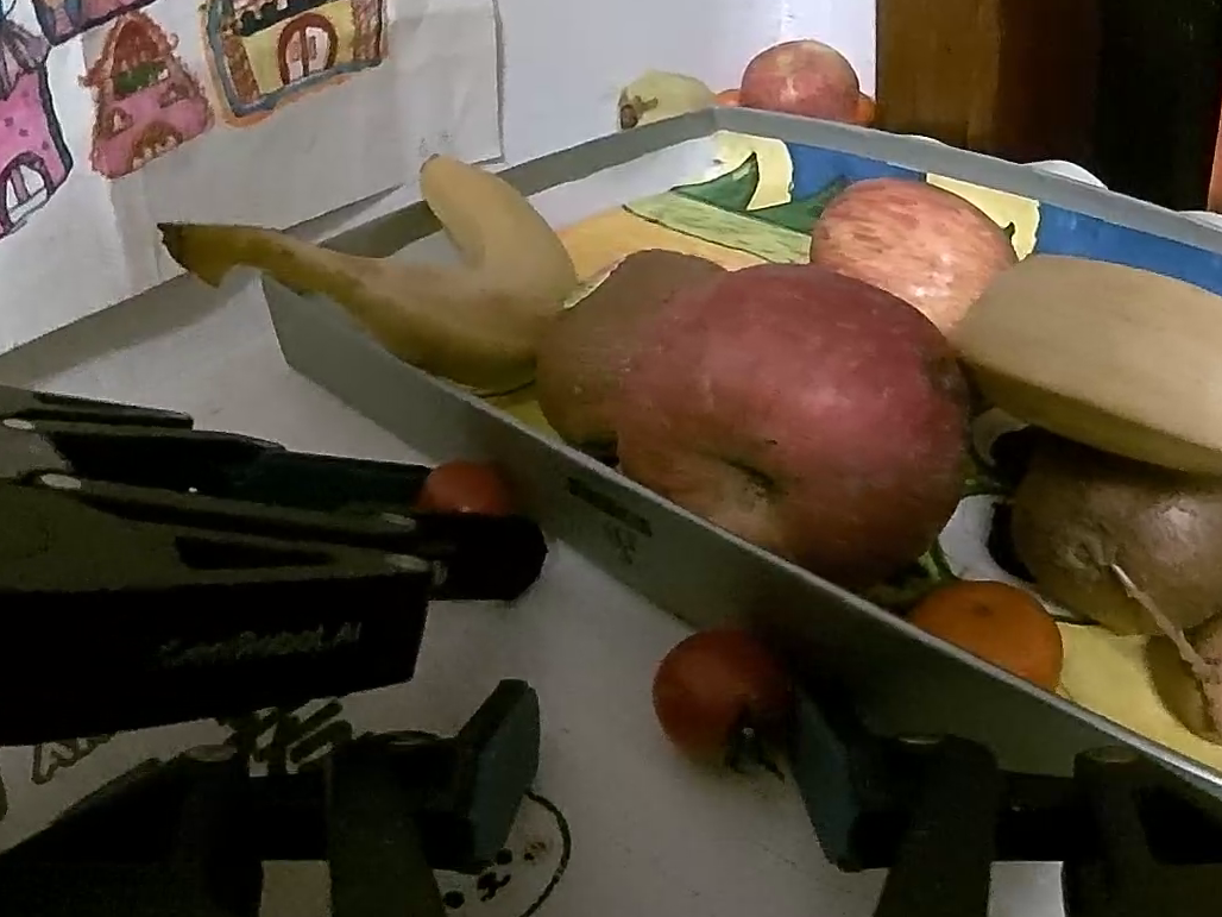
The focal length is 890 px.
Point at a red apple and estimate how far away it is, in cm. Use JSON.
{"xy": [793, 406], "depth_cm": 15.2}
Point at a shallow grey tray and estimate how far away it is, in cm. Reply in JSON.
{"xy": [707, 578], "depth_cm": 16.8}
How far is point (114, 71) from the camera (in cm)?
24.3
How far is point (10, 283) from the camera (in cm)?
24.4
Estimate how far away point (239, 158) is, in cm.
29.5
